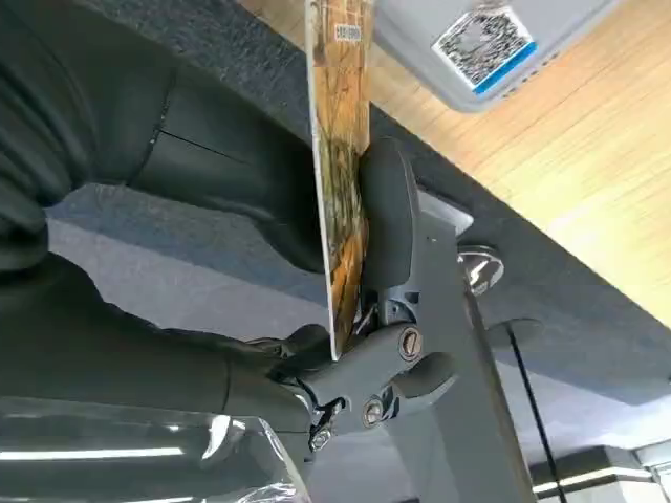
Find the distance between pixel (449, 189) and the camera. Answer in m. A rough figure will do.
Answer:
Around 1.26 m.
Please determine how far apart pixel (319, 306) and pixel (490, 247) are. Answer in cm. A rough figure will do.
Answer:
Approximately 66 cm.
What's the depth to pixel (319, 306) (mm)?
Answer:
It's 1721 mm away.
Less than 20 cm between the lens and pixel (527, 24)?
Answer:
yep
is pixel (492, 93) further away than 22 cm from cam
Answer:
nope
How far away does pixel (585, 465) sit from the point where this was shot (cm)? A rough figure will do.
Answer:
Approximately 452 cm.
